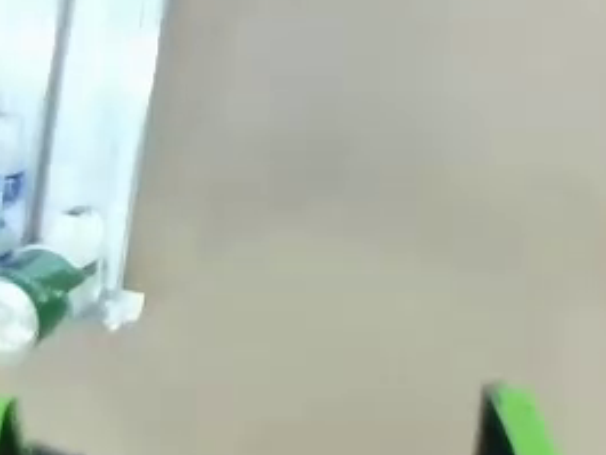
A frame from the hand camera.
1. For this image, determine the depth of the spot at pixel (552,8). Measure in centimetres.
52.1 centimetres
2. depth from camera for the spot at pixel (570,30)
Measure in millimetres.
522 millimetres
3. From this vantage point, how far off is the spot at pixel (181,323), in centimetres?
58.9 centimetres
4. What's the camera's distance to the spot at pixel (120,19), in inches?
21.6 inches
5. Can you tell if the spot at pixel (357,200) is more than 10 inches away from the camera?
yes
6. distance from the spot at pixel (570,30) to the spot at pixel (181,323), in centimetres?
33.7 centimetres
